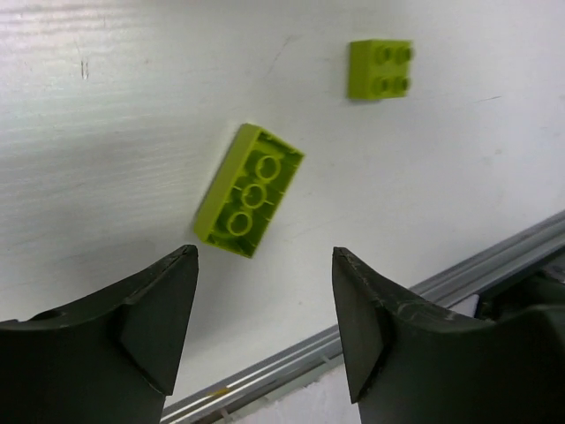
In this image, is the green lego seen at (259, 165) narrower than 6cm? Yes.
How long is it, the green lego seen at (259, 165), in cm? The actual length of the green lego seen at (259, 165) is close to 6.2cm.
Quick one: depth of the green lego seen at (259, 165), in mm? In camera coordinates, the green lego seen at (259, 165) has a depth of 178mm.
